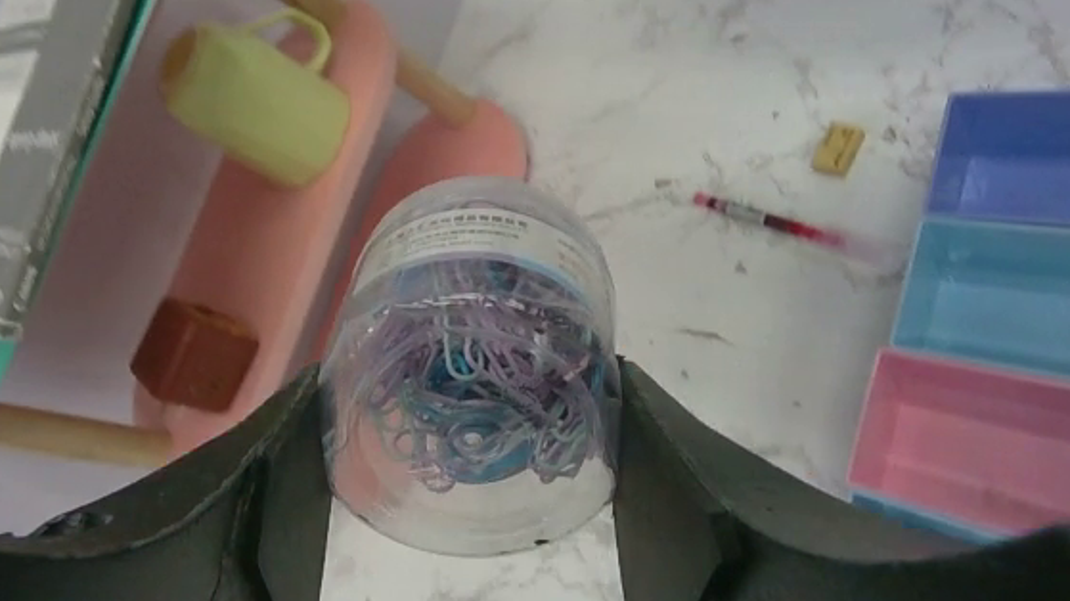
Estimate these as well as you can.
With the gripper opened to 60 mm, will the yellow mug fit between the fingers?
Options: No | Yes
No
Please tell me the depth of the yellow mug as seen from the camera.
Options: 251 mm | 179 mm | 493 mm | 352 mm
493 mm
